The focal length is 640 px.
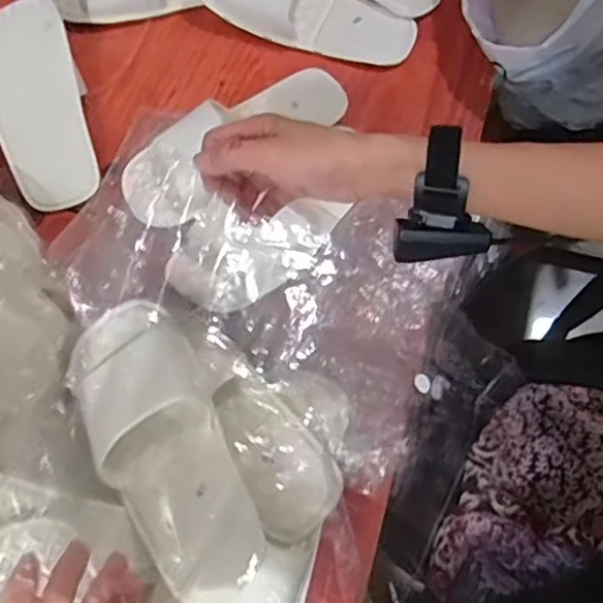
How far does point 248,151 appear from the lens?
0.416m

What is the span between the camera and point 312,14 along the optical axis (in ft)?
2.390

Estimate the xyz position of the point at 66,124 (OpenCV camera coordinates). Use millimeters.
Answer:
(-242, -184, 671)

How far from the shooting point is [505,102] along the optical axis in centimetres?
77.8

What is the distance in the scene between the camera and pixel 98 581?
0.372 meters

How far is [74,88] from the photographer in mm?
679

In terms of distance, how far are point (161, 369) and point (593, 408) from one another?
389 millimetres

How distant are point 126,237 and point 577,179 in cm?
41.7

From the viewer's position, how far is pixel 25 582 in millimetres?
354

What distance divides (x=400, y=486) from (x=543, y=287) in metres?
0.751

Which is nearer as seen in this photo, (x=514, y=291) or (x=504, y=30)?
(x=504, y=30)

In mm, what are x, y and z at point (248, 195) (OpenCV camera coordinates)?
(-40, -80, 483)

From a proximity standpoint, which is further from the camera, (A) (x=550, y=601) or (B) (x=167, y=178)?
(B) (x=167, y=178)

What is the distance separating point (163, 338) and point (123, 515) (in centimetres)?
13.3

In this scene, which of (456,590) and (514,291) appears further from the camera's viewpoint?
(514,291)

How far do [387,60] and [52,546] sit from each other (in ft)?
1.877

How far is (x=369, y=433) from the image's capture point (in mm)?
558

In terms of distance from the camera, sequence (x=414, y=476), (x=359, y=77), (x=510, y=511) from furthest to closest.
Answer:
(x=359, y=77) → (x=414, y=476) → (x=510, y=511)

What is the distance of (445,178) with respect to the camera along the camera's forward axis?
1.365ft

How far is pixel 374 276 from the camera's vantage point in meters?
0.601

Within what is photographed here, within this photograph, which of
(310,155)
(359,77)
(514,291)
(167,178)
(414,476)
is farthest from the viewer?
(514,291)

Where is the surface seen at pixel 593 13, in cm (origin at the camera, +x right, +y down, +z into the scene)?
(29.0, -28.6, 59.5)

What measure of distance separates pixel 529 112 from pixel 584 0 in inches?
7.67
